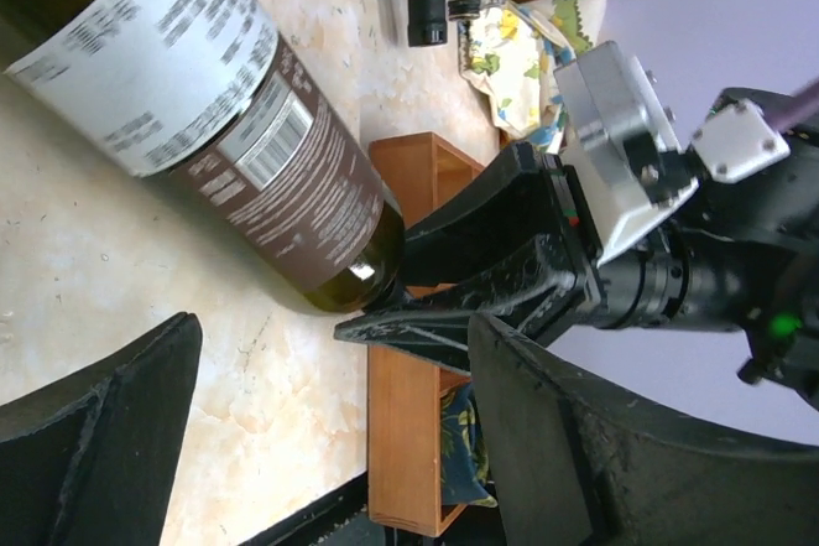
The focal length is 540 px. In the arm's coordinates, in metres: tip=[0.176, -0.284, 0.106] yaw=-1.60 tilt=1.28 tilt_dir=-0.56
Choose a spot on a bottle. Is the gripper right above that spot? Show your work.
Bottle: pixel (152, 53)
Where the gripper would land: (109, 314)
Gap right in the image ≈ -0.036 m, ignoring height (the point only appears right of the landing spot because of the viewpoint)
Gap up in the image ≈ 0.070 m
Image right, in the arm's axes = (cos(yaw), sin(yaw)) = (cos(-1.60), sin(-1.60)) = (-0.029, -1.000)
Image up, in the arm's axes = (-sin(yaw), cos(yaw)) = (1.000, -0.029)
Move = gap right × image right + gap up × image up = -0.036 × (-0.029, -1.000) + 0.070 × (1.000, -0.029) = (0.071, 0.034) m
Target = tip + move = (0.176, -0.284) + (0.071, 0.034) = (0.247, -0.250) m
Distance to move = √(0.071² + 0.034²) = 0.079 m
Lined up (within 0.02 m)? 0.079 ≥ 0.02, so no
